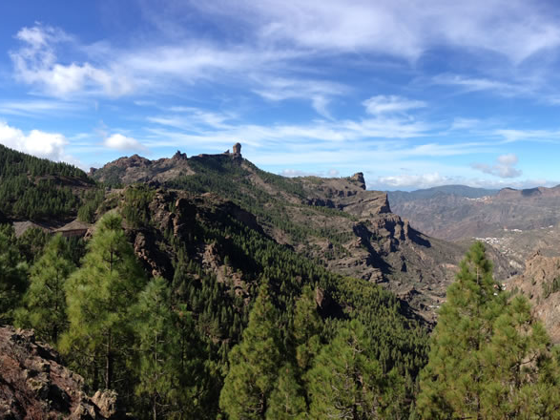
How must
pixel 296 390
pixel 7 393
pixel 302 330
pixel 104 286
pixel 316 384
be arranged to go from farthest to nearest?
pixel 302 330 → pixel 296 390 → pixel 316 384 → pixel 104 286 → pixel 7 393

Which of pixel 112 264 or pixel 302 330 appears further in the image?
pixel 302 330

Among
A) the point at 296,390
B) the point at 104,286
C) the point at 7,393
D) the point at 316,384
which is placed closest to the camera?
the point at 7,393

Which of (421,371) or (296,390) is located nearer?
(421,371)

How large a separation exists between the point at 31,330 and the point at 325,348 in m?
18.5

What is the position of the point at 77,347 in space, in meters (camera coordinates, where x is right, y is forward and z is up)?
(-11.74, 18.48, -7.99)

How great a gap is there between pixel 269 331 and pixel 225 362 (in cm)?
5546

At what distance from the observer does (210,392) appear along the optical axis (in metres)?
32.8

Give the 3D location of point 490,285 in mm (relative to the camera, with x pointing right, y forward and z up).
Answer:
(12064, 20014, -4382)

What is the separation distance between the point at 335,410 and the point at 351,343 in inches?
158

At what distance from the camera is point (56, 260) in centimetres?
2436

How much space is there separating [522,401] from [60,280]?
28893mm

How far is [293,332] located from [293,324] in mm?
862

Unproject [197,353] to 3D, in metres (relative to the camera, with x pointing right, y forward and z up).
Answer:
(-7.62, 30.09, -13.21)

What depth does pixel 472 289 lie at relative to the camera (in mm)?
19878

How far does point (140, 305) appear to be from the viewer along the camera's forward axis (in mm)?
18453

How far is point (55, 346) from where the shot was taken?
2213cm

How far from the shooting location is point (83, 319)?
57.7 ft

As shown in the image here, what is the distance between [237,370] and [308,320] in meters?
8.81

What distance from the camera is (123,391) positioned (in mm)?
22325

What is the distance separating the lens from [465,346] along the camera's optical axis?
19295mm

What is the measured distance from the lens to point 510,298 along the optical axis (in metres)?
18.5

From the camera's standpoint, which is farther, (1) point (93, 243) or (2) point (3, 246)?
(2) point (3, 246)
